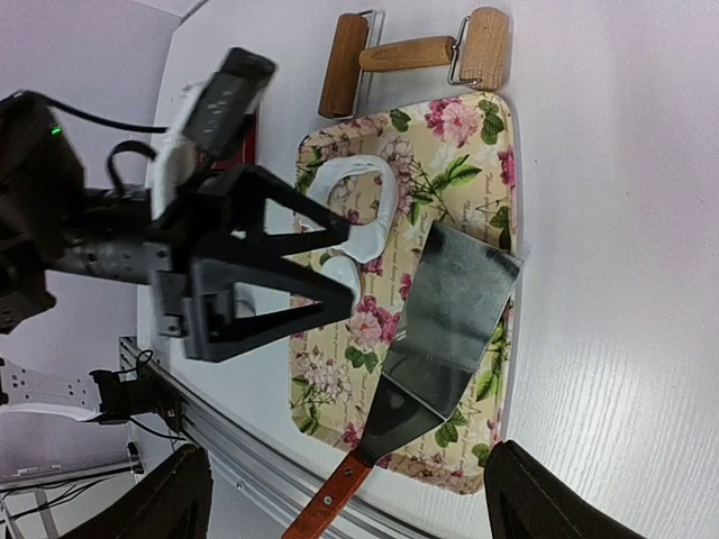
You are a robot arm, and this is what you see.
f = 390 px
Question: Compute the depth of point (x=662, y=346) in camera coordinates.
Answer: 178 mm

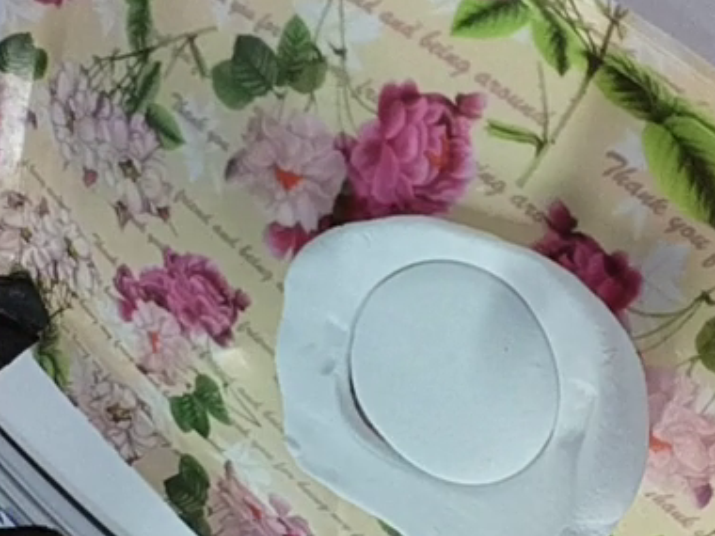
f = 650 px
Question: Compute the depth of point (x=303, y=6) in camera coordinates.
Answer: 145 mm

